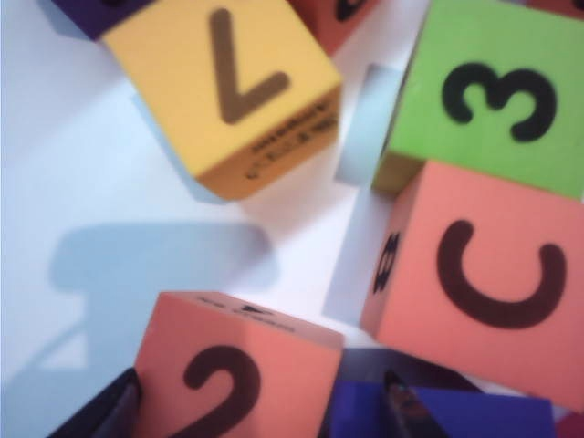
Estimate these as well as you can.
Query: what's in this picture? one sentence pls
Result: Several colorful blocks with dark printed characters sit on a pale surface, with dark gripper tips at the bottom edge.
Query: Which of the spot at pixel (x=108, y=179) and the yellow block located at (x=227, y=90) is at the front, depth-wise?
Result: The yellow block located at (x=227, y=90).
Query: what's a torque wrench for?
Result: It tightens a bolt or nut to a specific torque.
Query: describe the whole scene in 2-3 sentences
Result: Coloured blocks, including yellow, green, coral-red and blue ones, are scattered over a whitish surface. Most of the visible faces carry a bold dark character, and some sides have smaller print. Soft bluish shadows fall on the left, and two dark gripper tips show at the bottom.
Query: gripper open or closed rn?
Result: Open, tips apart
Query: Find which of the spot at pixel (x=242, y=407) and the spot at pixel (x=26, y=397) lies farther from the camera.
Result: The spot at pixel (x=26, y=397).
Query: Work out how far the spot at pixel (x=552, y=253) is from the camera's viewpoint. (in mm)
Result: 103 millimeters.
